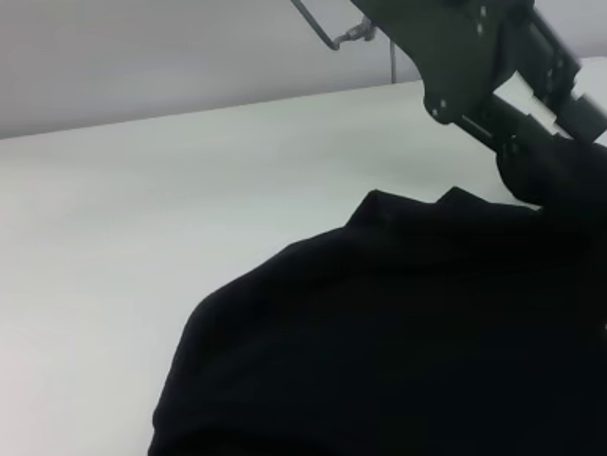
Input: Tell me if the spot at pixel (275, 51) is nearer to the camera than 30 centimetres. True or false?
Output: false
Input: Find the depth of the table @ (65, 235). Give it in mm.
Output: 584 millimetres
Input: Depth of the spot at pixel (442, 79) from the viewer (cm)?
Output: 47.4 centimetres
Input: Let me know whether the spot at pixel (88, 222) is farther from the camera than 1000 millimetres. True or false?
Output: false
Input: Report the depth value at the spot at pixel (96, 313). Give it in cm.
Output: 50.0 centimetres
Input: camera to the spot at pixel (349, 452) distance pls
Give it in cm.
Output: 37.4 centimetres
